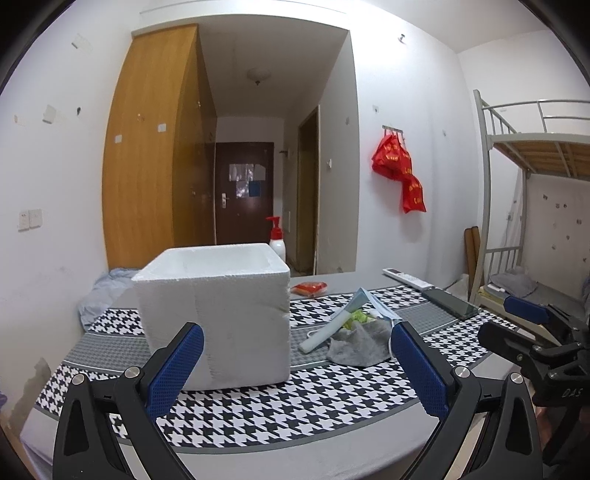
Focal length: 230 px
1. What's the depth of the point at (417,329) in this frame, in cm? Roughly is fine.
40
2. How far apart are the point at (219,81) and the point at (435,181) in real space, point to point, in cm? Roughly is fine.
272
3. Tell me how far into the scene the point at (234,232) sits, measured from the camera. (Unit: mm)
3922
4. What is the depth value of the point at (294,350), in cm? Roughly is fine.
36
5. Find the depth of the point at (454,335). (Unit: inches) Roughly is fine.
14
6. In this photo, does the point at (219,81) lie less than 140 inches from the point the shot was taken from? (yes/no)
yes
